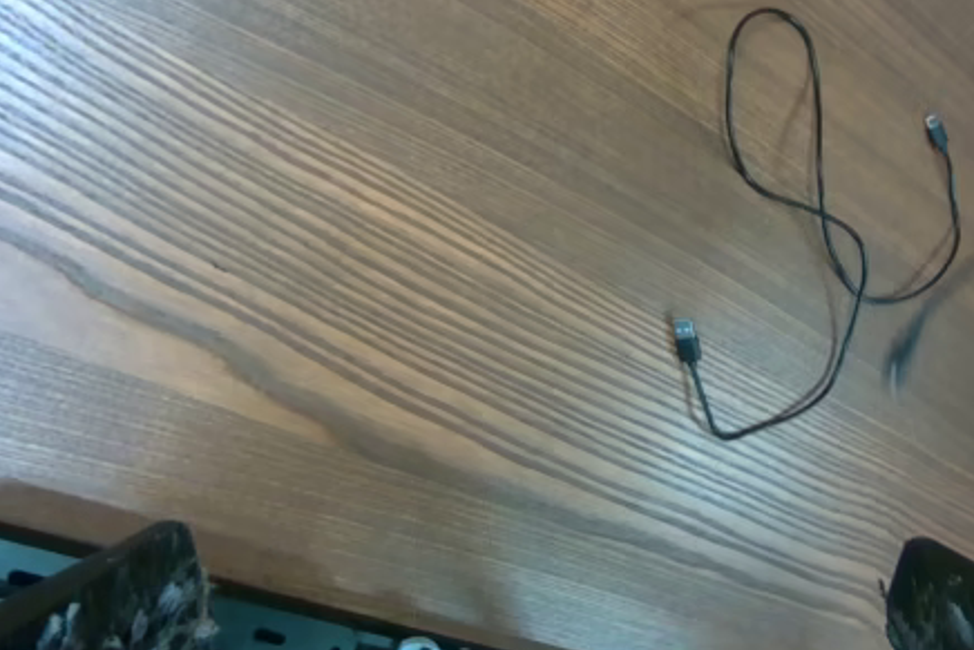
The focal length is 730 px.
<question>fingertips—the small plug at (684, 333) distance, in mm?</question>
<answer>About 381 mm</answer>
